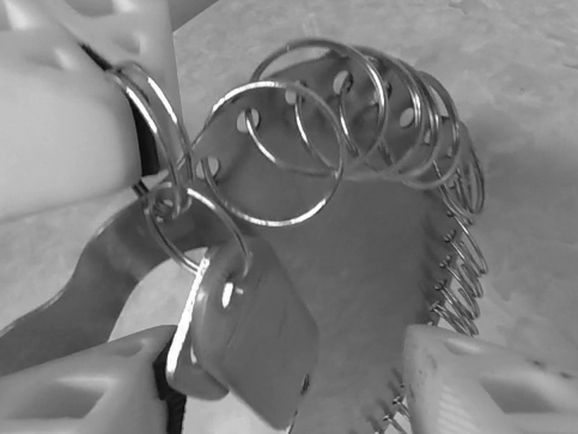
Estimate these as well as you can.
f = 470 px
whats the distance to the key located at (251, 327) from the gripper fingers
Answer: 1.6 cm
